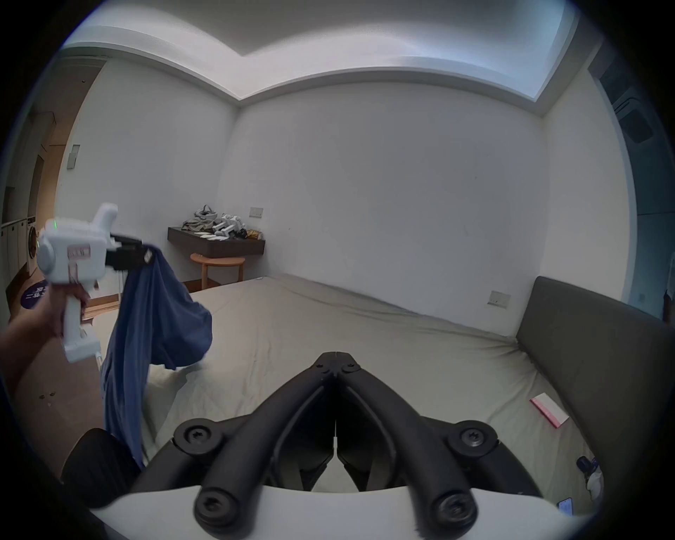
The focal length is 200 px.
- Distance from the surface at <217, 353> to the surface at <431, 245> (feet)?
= 4.5
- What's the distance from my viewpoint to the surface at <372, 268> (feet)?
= 4.8
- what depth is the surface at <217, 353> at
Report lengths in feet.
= 1.8
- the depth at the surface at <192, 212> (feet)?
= 5.9
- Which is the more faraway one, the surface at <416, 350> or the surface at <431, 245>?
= surface at <431, 245>
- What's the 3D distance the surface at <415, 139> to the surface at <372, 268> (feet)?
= 3.4
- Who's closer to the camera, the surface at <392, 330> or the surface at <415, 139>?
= surface at <392, 330>
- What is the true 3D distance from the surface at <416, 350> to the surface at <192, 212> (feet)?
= 8.0
